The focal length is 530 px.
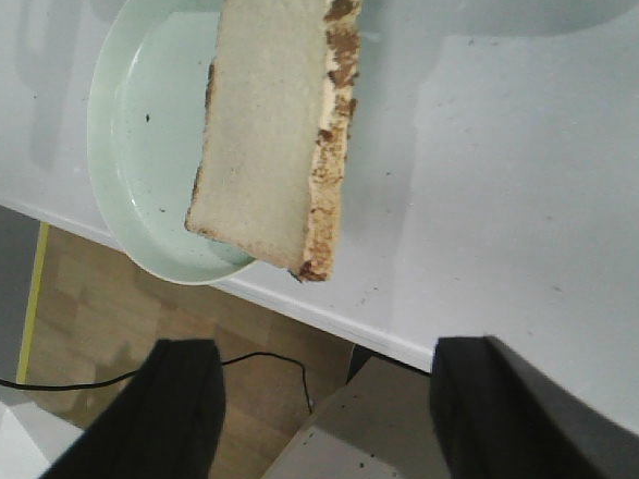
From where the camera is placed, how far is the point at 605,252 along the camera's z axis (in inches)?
8.07

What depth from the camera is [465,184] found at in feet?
0.768

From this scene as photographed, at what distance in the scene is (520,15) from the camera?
223mm

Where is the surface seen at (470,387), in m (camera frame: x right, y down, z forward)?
(0.027, 0.026, 0.095)

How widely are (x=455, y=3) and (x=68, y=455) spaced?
23.0 centimetres

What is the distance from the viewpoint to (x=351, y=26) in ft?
0.704

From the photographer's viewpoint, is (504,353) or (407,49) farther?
(407,49)

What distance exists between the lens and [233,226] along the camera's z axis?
257 millimetres

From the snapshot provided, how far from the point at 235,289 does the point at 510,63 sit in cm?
18.2

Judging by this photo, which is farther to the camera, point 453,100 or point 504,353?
point 453,100

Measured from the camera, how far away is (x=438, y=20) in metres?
0.242

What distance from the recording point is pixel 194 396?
0.093 m

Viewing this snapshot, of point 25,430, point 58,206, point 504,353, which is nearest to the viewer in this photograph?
point 504,353

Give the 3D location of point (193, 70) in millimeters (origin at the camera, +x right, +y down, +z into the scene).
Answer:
(-75, -100, 317)

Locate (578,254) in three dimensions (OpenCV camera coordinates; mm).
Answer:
(100, 6, 210)

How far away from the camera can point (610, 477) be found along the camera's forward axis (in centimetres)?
6.8

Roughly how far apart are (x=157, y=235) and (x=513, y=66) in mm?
221

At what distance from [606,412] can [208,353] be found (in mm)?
168

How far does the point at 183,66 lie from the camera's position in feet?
1.052

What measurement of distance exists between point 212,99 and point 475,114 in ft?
0.434

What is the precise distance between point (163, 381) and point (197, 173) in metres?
0.202

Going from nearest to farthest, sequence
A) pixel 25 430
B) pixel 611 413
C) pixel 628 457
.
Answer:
1. pixel 628 457
2. pixel 611 413
3. pixel 25 430

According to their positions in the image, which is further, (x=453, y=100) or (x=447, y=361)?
(x=453, y=100)
